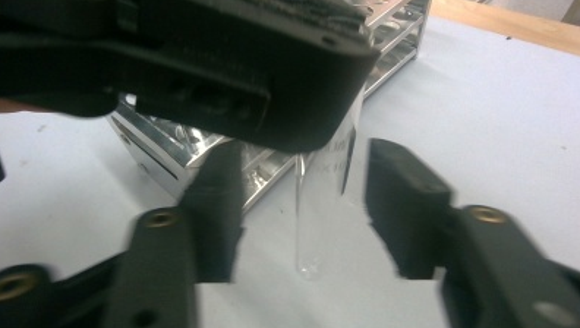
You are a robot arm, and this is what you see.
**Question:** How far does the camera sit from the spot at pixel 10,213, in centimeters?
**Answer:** 21.8 cm.

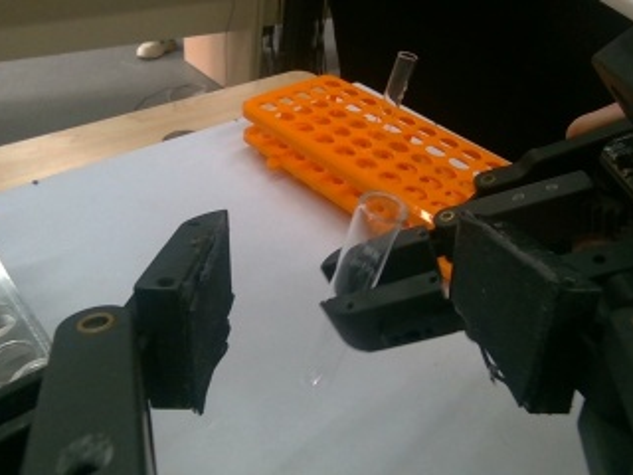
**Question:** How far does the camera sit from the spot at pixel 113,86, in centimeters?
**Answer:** 193.6 cm.

